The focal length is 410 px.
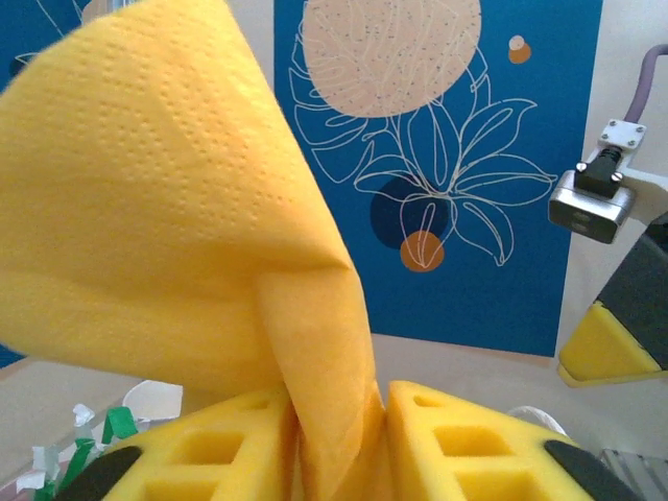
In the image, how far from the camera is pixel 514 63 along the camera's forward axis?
0.510 meters

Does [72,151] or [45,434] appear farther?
[45,434]

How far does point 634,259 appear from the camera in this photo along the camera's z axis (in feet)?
0.574

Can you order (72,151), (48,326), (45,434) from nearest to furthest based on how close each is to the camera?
(72,151) → (48,326) → (45,434)

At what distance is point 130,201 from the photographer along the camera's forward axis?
0.066m

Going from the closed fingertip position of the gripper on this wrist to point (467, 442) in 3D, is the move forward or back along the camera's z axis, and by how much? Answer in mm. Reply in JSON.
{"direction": "back", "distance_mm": 22}

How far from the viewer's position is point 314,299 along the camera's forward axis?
0.072 metres

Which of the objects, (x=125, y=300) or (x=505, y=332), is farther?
(x=505, y=332)

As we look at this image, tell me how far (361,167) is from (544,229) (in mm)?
259

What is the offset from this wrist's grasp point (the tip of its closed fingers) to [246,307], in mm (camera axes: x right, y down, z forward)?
(-19, -24, -14)

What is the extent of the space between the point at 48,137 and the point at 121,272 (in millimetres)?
26

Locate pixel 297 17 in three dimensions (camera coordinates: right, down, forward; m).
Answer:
(-0.052, -0.328, 0.574)

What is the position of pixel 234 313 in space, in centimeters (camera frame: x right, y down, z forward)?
(-2.0, 1.3, 8.1)

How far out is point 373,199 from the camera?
0.595 metres

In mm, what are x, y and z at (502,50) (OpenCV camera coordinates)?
(211, -251, 512)

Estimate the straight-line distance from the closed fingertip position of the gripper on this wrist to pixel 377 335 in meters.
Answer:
0.547

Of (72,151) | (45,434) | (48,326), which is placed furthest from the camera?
(45,434)

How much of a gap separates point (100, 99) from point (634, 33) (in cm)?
60.4

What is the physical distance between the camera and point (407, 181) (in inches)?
22.64

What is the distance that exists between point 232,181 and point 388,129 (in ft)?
1.760

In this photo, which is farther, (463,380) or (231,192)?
(463,380)

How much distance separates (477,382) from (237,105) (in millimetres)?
617

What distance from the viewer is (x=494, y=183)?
0.543 m

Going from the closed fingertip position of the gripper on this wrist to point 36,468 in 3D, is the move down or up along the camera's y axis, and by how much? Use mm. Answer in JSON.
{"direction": "down", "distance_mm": 101}

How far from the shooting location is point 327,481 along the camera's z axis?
7.6 cm

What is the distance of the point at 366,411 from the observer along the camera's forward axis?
0.260ft

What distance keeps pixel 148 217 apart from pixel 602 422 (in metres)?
0.679
